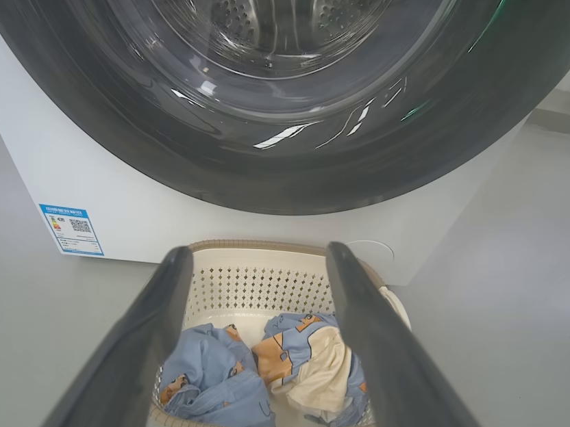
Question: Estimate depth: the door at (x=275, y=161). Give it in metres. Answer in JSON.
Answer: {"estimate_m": 0.350}

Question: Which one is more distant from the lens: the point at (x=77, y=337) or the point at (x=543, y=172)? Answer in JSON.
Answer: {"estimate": "point at (x=543, y=172)"}

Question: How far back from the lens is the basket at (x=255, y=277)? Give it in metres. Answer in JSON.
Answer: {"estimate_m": 0.489}

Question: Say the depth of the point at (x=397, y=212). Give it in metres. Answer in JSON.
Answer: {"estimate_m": 0.452}

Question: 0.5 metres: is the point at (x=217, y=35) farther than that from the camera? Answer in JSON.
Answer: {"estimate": false}

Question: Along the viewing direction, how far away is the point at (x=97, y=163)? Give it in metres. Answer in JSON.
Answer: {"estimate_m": 0.387}

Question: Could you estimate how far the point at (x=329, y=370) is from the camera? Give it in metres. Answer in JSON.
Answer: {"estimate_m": 0.401}

